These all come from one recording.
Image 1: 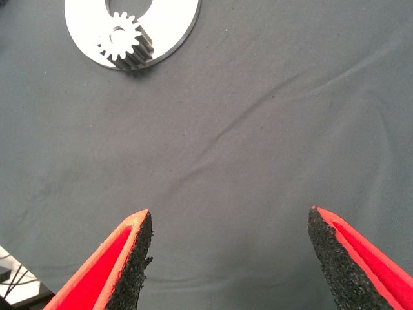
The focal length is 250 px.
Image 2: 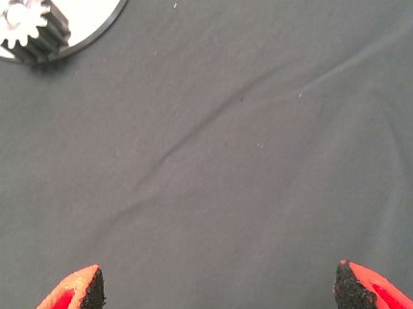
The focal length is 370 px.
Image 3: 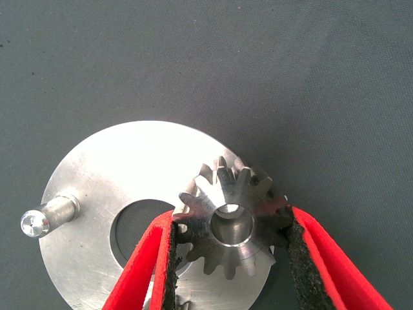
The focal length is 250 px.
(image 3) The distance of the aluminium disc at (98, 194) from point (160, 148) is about 45 mm.
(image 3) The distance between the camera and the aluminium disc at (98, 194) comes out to 140 mm.
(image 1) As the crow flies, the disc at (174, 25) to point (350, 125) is 176 mm.
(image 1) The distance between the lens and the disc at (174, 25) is 225 mm.
